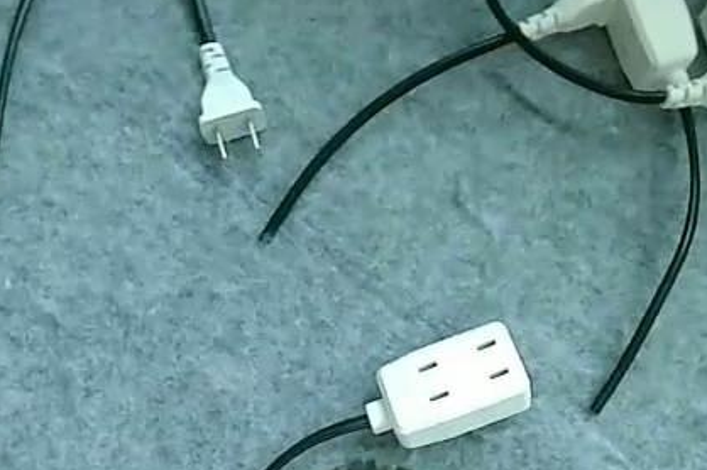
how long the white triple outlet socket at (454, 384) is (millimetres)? 55
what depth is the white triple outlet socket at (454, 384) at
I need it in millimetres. 254
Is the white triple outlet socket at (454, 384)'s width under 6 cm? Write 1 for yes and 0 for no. 1
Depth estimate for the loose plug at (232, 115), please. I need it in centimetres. 28
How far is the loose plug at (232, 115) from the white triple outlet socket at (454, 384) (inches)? 5
